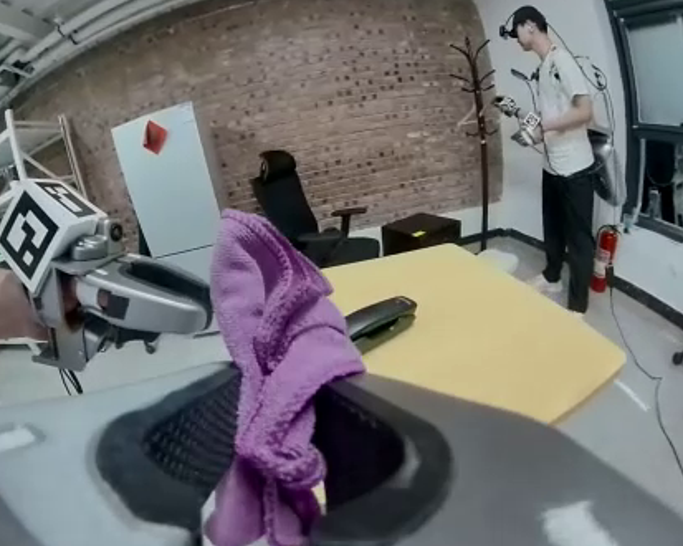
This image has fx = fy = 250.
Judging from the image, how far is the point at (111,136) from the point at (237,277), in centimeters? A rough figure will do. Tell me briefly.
246 cm
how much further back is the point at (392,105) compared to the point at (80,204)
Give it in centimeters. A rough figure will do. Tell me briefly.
Around 170 cm, I think.
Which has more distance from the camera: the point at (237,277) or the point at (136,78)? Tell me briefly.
The point at (136,78) is further away.
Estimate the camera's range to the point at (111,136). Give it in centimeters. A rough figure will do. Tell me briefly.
Somewhere near 130 cm.
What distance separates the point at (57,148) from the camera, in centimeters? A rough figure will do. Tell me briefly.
Roughly 111 cm from the viewpoint.
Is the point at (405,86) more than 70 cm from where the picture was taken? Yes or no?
Yes
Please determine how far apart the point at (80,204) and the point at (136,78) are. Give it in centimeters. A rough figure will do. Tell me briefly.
226 cm
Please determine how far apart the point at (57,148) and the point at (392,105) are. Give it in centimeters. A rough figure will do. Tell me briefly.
Just about 304 cm.
